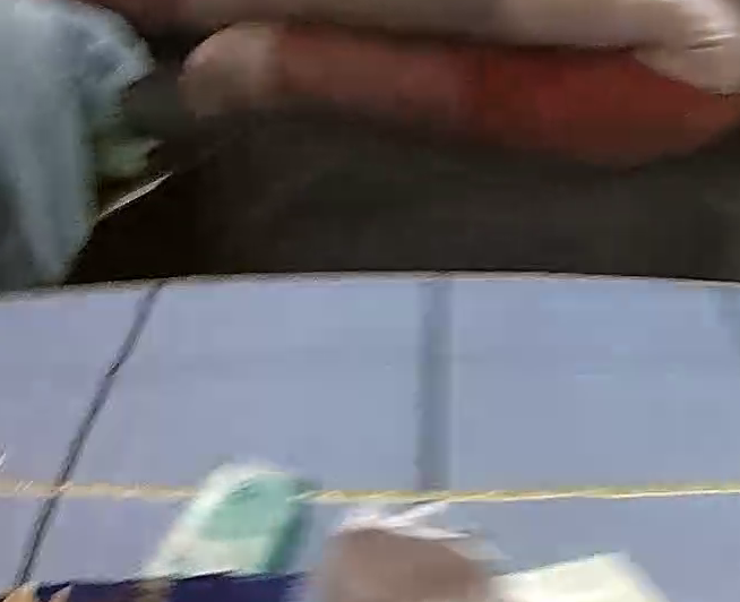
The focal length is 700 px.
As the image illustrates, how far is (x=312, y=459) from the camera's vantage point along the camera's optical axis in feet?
0.921

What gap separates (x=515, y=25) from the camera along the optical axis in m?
0.475

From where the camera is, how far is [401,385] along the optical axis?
0.315 meters

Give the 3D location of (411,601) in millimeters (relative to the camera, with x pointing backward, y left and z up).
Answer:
(-167, -9, -76)

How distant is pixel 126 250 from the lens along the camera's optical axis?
715 millimetres

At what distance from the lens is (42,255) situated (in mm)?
576

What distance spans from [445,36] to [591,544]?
1.406 feet

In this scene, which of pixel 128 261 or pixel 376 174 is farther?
pixel 128 261

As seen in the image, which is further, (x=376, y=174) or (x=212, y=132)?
(x=212, y=132)

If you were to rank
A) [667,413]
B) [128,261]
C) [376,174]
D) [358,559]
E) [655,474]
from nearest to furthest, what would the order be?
1. [358,559]
2. [655,474]
3. [667,413]
4. [376,174]
5. [128,261]

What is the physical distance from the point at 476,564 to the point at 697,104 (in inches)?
13.84

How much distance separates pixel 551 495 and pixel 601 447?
0.035 metres

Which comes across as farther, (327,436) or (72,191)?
(72,191)

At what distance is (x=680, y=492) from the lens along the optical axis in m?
0.246

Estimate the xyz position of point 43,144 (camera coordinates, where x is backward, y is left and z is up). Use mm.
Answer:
(-577, 302, 151)

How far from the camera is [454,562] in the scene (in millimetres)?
167

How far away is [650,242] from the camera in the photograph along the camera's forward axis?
46.8 cm

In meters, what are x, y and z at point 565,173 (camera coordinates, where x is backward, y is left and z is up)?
(-0.494, -0.139, 0.096)

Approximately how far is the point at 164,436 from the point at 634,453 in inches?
8.08

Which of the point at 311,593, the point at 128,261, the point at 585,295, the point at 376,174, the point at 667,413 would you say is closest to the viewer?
the point at 311,593

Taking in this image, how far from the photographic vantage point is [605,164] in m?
0.471

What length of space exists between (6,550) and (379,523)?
18.6 cm

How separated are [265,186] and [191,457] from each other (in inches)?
18.04
